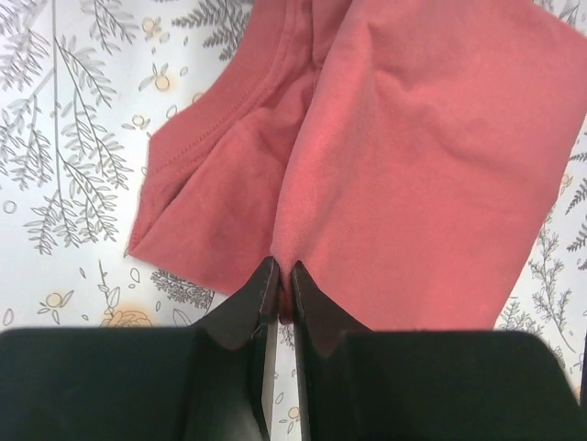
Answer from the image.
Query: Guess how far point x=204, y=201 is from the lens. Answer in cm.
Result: The depth is 19.6cm.
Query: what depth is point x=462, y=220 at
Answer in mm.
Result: The camera is 233mm from point x=462, y=220.
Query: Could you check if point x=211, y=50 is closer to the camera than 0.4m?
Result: Yes
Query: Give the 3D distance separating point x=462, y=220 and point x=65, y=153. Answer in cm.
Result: Best guess: 24.3cm.
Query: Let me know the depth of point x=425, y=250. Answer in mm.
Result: It's about 228mm away.
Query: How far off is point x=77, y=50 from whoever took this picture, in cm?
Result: About 19.9cm from the camera.
